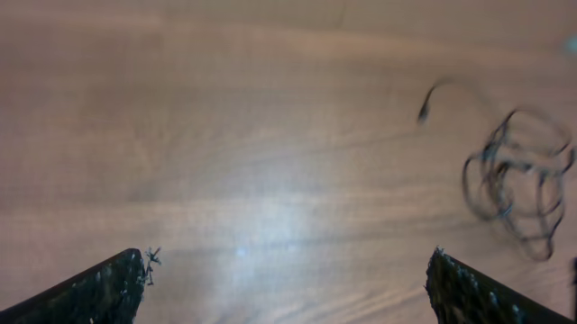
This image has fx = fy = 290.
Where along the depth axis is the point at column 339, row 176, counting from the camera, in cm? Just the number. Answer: 50.8
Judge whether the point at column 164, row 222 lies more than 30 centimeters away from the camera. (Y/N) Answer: Y.
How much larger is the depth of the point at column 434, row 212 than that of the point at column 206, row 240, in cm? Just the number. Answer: 10.4
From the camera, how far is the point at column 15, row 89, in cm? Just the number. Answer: 43.8
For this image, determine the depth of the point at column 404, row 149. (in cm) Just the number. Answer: 56.2
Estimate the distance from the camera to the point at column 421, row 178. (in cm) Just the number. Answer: 54.6
